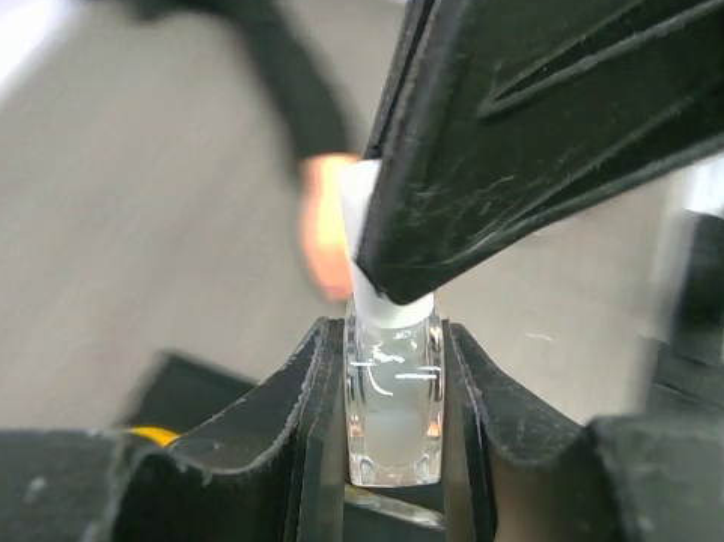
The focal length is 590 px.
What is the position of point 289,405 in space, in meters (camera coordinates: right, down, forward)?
(-0.011, 0.020, 0.090)

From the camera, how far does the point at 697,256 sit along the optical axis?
56.4 cm

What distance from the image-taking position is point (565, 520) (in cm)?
4.0

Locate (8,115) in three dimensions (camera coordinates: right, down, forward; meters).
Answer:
(-0.364, -0.161, 0.630)

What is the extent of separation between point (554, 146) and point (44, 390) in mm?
517

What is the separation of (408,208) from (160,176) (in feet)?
1.801

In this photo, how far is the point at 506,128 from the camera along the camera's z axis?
0.310ft

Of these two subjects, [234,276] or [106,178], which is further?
[106,178]

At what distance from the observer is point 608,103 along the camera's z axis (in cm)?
9.5

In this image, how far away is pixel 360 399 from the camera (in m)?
0.124

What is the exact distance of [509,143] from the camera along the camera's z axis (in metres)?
0.096

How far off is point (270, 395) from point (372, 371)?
0.032 m

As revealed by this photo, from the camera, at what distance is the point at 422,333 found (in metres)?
0.121

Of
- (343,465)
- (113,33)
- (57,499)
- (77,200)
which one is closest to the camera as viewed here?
(57,499)

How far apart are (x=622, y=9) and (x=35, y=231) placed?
59.5 centimetres

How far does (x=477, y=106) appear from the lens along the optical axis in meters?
0.092

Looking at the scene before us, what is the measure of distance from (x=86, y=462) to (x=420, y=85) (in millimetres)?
72

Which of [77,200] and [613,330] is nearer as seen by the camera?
[613,330]

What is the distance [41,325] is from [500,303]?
1.338ft

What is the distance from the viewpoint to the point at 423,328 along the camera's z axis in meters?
0.121

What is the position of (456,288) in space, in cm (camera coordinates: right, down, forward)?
(9.0, 1.6, 55.4)

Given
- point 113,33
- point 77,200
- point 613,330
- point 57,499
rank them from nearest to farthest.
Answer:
point 57,499
point 613,330
point 77,200
point 113,33

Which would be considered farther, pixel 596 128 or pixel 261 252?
pixel 261 252
